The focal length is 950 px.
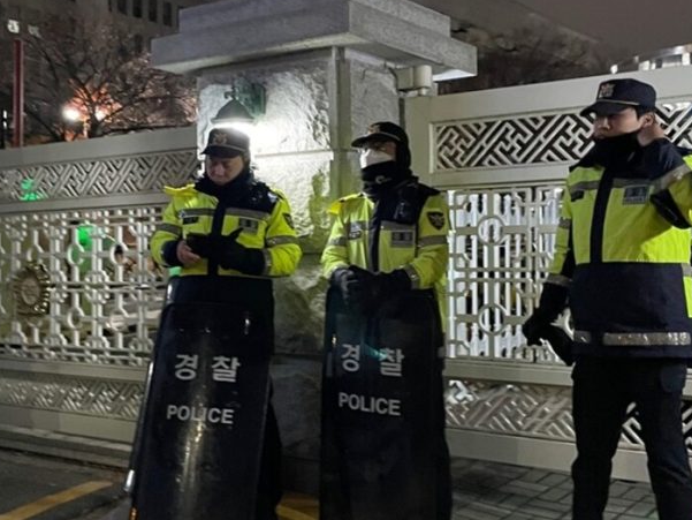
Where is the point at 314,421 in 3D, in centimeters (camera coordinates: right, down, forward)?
(-17, 86, 510)

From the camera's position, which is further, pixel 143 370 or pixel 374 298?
pixel 143 370

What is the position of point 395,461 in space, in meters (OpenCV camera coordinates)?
(0.21, 0.85, 4.06)

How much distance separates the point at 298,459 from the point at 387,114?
1.95m

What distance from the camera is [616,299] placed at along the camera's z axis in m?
3.66

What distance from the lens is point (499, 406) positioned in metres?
4.85

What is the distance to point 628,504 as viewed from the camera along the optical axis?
5139mm

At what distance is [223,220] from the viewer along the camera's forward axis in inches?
175

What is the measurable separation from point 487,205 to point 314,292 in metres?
1.03

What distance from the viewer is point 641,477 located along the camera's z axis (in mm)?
4495

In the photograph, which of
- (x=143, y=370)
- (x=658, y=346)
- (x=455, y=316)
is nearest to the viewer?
(x=658, y=346)

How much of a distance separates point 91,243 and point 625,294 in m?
3.85

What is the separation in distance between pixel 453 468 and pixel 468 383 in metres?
1.15

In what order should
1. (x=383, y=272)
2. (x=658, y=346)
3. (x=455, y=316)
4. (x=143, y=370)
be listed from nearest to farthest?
(x=658, y=346) < (x=383, y=272) < (x=455, y=316) < (x=143, y=370)

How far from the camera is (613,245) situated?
3680 mm

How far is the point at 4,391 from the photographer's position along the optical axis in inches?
268

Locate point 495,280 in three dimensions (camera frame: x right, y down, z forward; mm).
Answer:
(748, 103, 4827)

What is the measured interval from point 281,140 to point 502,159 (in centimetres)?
122

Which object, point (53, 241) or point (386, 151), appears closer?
point (386, 151)

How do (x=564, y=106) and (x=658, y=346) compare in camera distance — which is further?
(x=564, y=106)

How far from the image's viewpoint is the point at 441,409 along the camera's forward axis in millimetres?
4130

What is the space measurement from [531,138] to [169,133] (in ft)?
7.69

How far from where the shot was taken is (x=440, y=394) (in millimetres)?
4112
